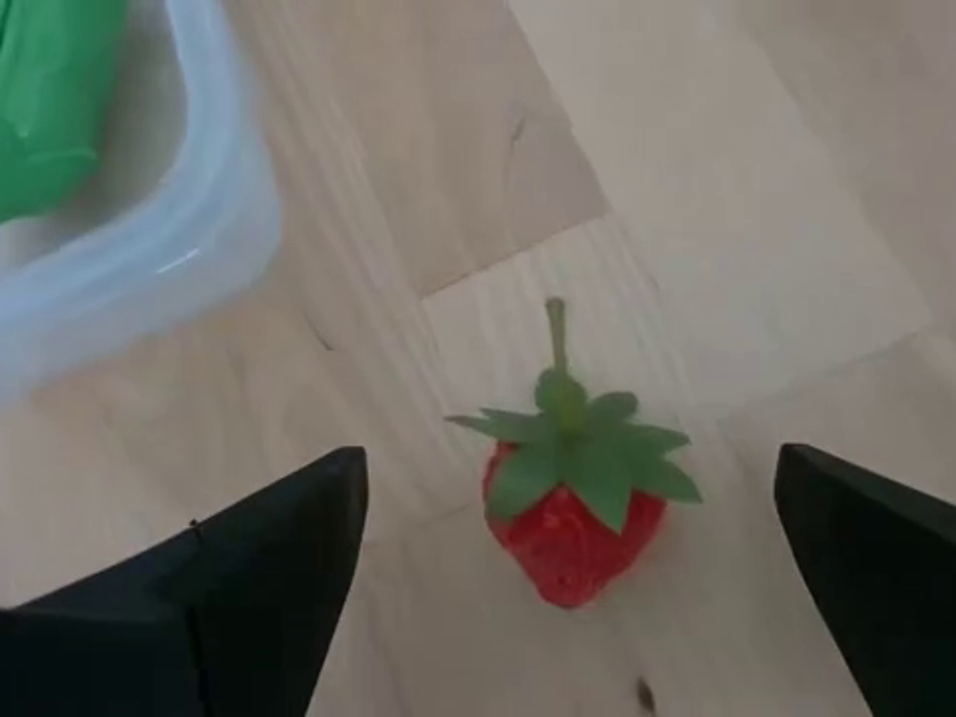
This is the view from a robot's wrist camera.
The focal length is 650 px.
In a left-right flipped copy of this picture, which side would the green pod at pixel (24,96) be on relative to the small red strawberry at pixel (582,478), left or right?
Right.
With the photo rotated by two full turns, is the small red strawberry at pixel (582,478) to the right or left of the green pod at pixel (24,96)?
Right.
